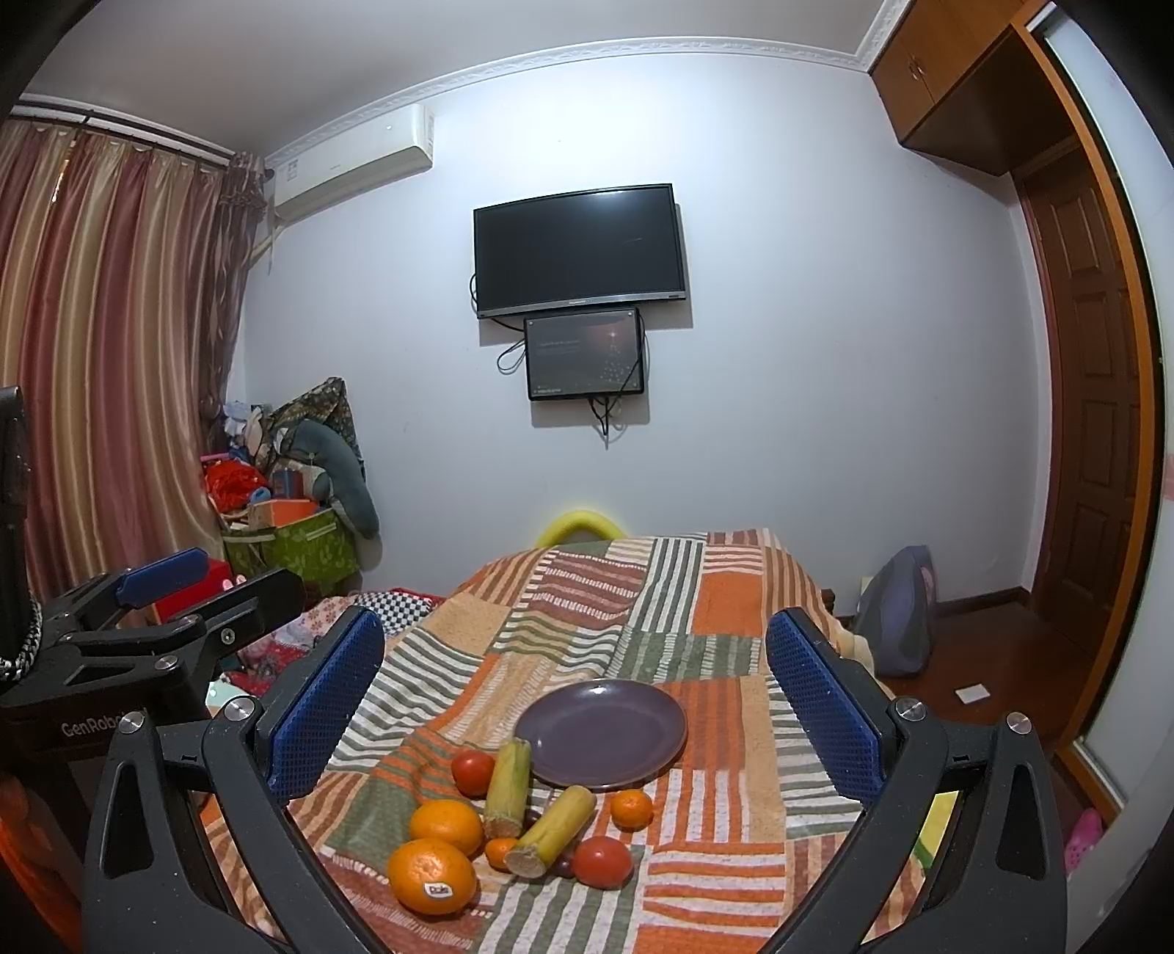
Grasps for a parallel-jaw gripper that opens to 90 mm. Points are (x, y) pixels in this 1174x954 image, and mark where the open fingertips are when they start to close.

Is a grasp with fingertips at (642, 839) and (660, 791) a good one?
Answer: No

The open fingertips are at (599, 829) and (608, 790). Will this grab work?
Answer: No

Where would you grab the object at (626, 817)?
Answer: [[603, 814], [660, 816]]

